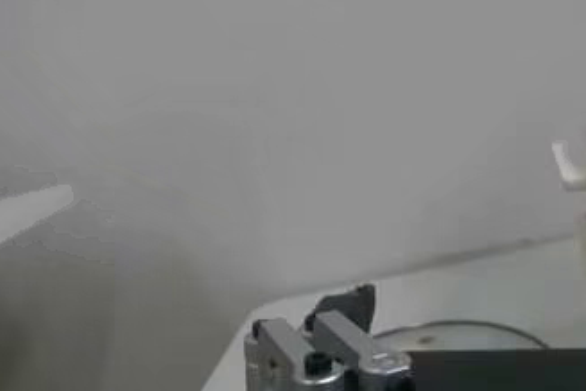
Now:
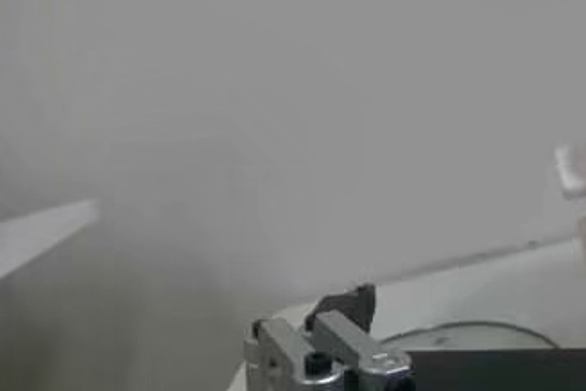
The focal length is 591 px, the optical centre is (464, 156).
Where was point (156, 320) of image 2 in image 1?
[136, 310]
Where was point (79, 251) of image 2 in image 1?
[58, 238]
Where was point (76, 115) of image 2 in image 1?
[59, 97]
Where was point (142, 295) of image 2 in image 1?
[122, 284]
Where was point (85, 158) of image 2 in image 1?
[67, 141]
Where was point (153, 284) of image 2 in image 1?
[133, 273]
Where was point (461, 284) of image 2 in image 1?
[450, 282]
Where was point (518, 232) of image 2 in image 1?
[510, 231]
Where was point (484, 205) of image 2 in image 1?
[476, 203]
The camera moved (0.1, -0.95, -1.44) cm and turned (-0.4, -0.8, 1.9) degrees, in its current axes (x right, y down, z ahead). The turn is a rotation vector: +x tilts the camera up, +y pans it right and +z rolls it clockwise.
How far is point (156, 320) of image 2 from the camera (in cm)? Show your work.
Same point in image 1: (136, 310)
Lens distortion: small
Corrected for the turn = (136, 310) rotated by (0.4, 0.8, -1.9) degrees = (152, 315)
Shift in y = 315 − 320 = -5 px, too small to triangulate
Estimated depth ≈ 75.5 cm
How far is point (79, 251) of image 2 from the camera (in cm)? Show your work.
Same point in image 1: (58, 238)
Lens distortion: small
Corrected for the turn = (58, 238) rotated by (0.4, 0.8, -1.9) degrees = (73, 246)
Shift in x = 73 − 79 = -6 px, too small to triangulate
Estimated depth ≈ 72.6 cm
